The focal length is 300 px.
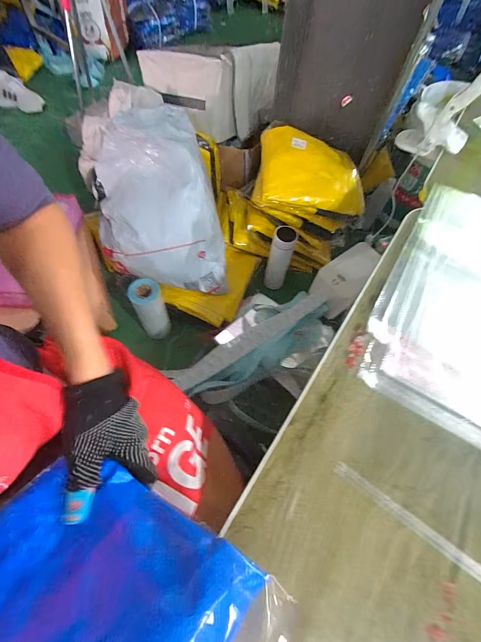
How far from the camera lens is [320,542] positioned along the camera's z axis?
0.31 meters

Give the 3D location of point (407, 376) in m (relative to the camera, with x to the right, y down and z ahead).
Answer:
(0.221, 0.074, 0.399)

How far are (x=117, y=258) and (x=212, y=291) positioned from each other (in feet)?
0.90

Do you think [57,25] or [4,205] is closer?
[4,205]

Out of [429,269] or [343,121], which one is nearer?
[429,269]

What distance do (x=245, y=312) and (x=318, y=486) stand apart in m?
0.61

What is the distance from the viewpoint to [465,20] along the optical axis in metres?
1.87

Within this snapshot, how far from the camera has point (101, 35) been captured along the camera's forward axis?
4.509ft

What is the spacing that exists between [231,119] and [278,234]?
386mm

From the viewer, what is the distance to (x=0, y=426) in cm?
22.4

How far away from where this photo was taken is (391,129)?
3.150ft

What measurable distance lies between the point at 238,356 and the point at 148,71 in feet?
2.73

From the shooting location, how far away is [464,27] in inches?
74.50

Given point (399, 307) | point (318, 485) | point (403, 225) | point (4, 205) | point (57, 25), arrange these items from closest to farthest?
point (4, 205), point (318, 485), point (399, 307), point (403, 225), point (57, 25)

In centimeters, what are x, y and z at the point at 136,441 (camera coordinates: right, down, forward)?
(-10.7, 12.4, 31.1)

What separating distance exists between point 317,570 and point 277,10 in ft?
9.20

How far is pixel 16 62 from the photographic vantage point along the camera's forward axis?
1301 millimetres

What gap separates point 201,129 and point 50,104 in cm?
90.4

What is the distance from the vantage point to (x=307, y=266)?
3.313 ft

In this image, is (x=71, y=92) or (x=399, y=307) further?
(x=71, y=92)

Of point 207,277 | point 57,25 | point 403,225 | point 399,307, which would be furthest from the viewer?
point 57,25

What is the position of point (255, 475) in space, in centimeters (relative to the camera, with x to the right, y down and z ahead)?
(1.7, 17.0, 33.2)

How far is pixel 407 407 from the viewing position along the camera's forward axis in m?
0.39
